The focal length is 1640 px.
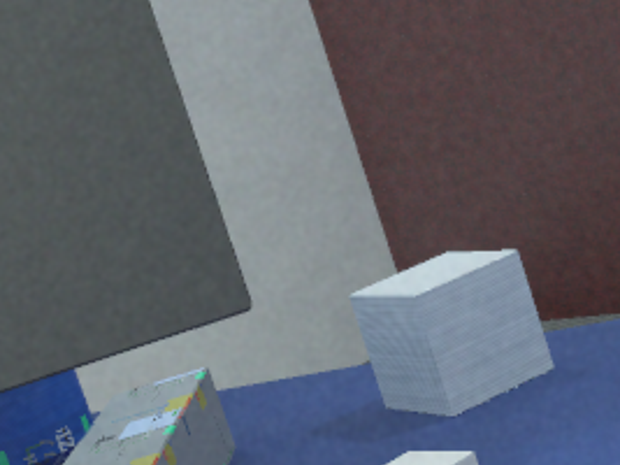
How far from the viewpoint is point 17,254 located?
15.79 inches

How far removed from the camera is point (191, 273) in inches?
15.89

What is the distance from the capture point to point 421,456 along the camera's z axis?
0.544 m

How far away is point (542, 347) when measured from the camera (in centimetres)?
65.9
